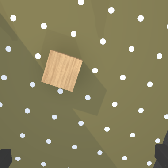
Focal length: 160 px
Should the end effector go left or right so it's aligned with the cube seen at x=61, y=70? I'm going with left.
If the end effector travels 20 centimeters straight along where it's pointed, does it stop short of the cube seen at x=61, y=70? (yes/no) No.
